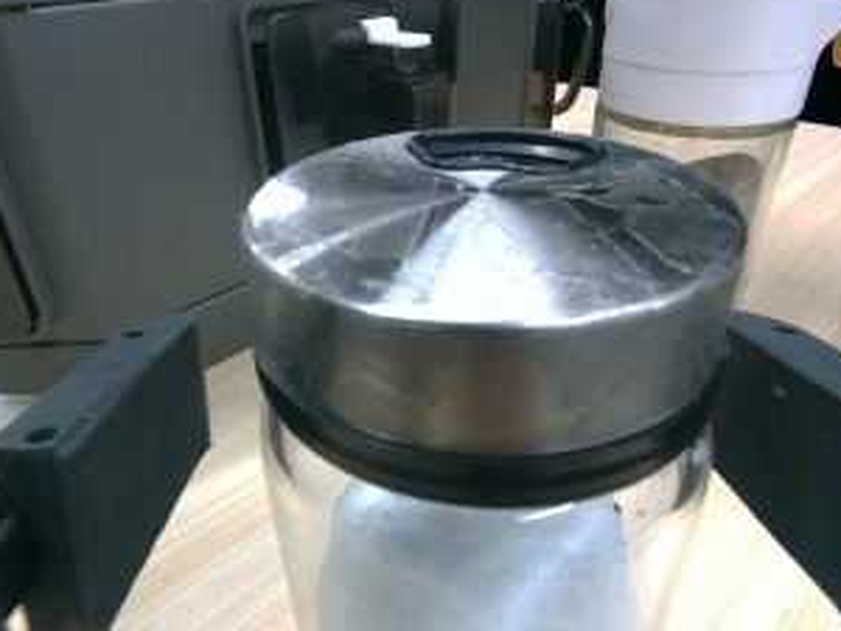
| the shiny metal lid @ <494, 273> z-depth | 5.8cm |
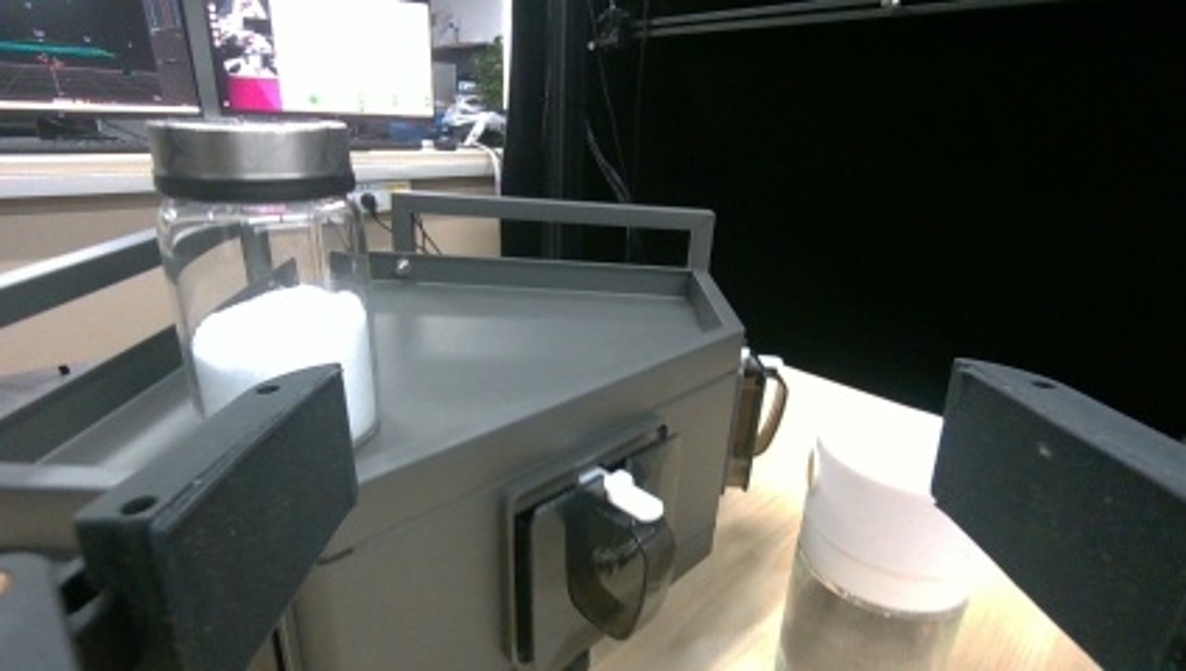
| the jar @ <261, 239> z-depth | 16.8cm |
